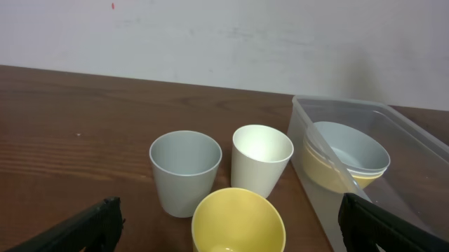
Judging by the photo, are the gripper fingertips left of the container at (409, 192) or right of it?
left
Looking through the camera, how would the yellow cup at (237, 224) have to move, left/right, up/down and forward/back, to end up at the white cup at (262, 148)? (in inches)
1.6 inches right, then 2.6 inches up, then 3.8 inches forward
If someone dragged the yellow cup at (237, 224) to the container at (409, 192), would that drag bring the object closer to the camera or farther from it?
farther
Vertically in the image, from the white cup at (262, 148) to the container at (409, 192): up or down?
down
